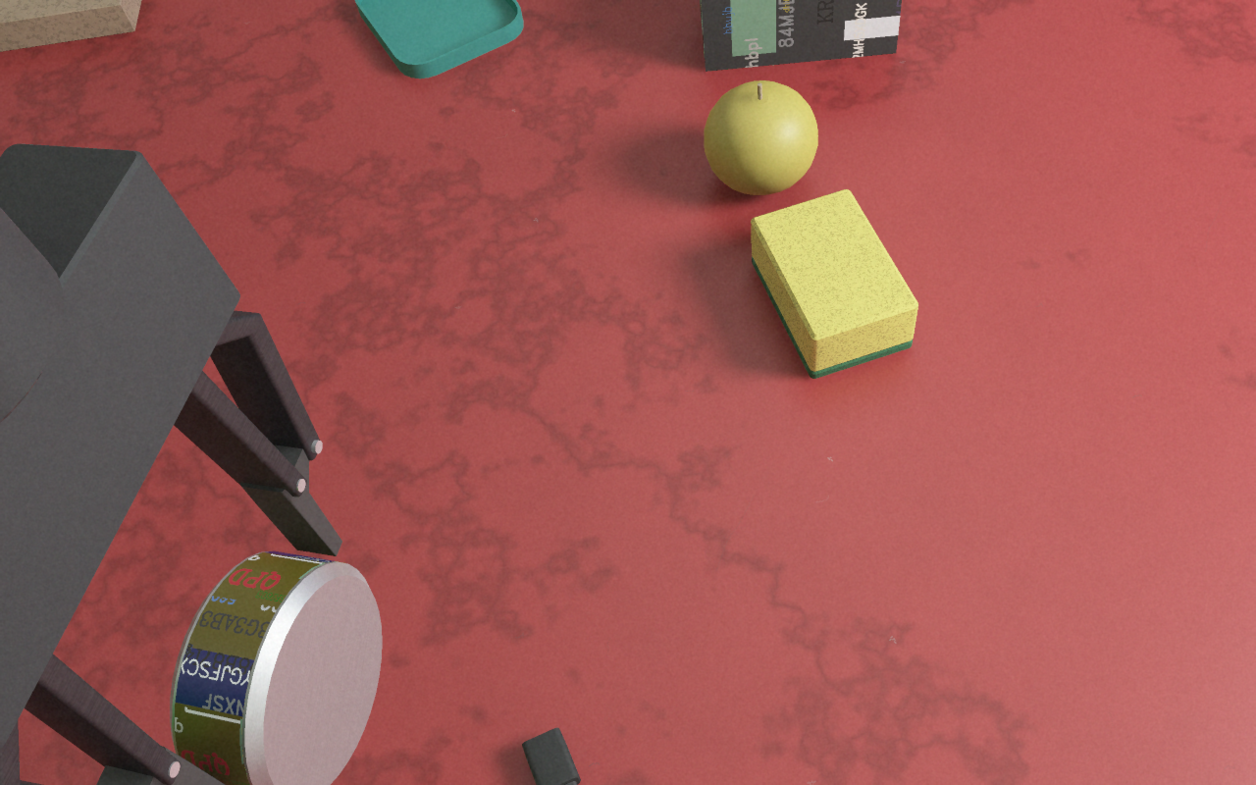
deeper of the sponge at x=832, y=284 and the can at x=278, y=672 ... sponge
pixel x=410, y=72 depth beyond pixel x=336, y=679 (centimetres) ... 38.9
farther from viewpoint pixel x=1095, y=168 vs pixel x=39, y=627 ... pixel x=1095, y=168
